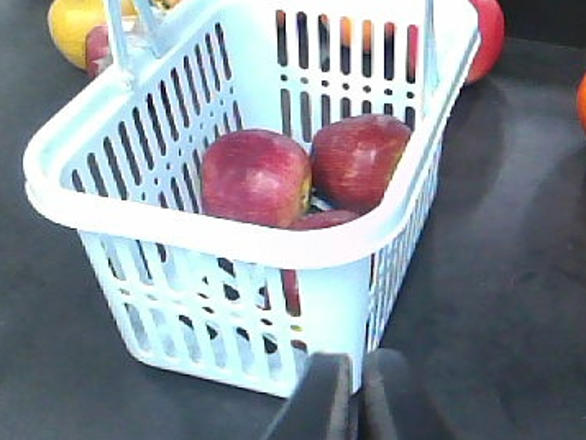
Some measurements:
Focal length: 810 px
Q1. camera to the surface at 17,7 distance pls
A1. approx. 92.1 centimetres

Q2. I'd like the distance from the camera to the surface at 220,242.
A2. approx. 37.3 centimetres

Q3. How far does the surface at 283,140 lie from the point of view of this shot?
A3. approx. 55.5 centimetres

Q4. How far are the surface at 191,137 and the surface at 283,140 from each other?
A4. approx. 6.2 centimetres

Q5. What distance is the surface at 191,137 from the camera at?
A5. approx. 56.0 centimetres

Q6. Which lies at a shorter distance from the camera: the surface at 258,183 or the surface at 478,104?
A6. the surface at 258,183

Q7. Let me know whether the surface at 155,168 is farther from the camera than 90 centimetres.
A7. no

Q8. Next, the distance between the surface at 220,242 and the surface at 155,168.
A8. approx. 16.4 centimetres

